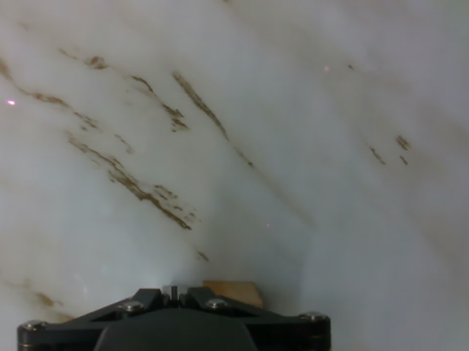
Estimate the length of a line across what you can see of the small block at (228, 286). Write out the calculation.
Real size ≈ 3.3 cm
Opposite edges: (206, 280), (261, 296)
Size in the image = √((261 - 206)² + (296 - 280)²) = 57 px
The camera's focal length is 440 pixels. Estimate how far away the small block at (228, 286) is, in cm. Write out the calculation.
Depth = focal length · real size / size in the image = 440 · 3.3 / 57 = 25.5 cm
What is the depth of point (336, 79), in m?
0.256
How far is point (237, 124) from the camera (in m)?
0.255
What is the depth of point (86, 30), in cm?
24.5
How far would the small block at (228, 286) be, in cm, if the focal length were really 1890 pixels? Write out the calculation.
Depth = focal length · real size / size in the image = 1890 · 3.3 / 57 = 109.4 cm
